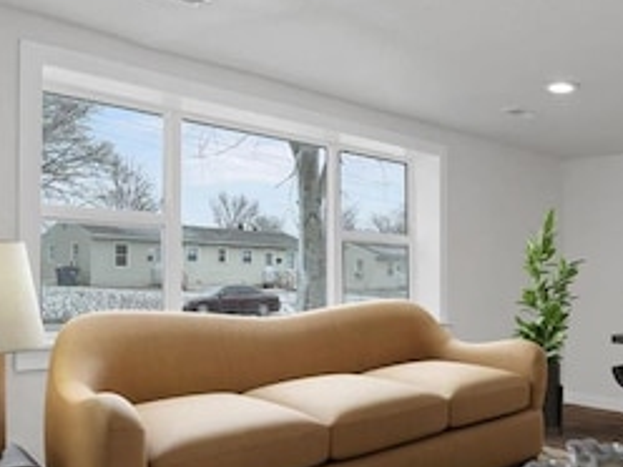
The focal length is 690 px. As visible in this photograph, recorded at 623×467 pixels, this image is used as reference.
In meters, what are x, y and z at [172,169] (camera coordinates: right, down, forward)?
(-0.71, -0.31, 4.04)

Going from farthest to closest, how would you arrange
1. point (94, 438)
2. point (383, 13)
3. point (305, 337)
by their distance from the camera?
1. point (305, 337)
2. point (383, 13)
3. point (94, 438)

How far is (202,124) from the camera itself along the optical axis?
4288 mm

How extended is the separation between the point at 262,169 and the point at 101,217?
1092mm

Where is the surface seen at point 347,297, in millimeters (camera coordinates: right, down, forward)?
(271, 451, 4738)

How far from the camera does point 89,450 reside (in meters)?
2.21

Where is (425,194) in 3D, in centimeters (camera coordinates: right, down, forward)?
(89, -28, 526)

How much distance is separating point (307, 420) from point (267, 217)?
2.07 metres

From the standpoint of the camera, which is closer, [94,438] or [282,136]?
[94,438]

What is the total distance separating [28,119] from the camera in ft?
11.1

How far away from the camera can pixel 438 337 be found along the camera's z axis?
4.16m

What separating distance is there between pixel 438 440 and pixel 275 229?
193cm

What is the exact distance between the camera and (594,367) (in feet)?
18.9

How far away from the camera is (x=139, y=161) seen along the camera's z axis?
4.02 metres

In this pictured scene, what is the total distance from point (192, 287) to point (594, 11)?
255 cm

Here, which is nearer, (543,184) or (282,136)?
(282,136)

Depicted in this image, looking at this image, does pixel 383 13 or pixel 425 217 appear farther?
pixel 425 217

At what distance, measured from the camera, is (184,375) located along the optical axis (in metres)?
3.17

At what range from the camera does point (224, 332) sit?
337 cm

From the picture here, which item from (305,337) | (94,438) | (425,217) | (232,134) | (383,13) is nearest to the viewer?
(94,438)

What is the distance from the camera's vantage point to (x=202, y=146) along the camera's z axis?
14.0 feet

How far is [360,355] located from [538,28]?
1905 mm

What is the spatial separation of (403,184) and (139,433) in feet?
11.4
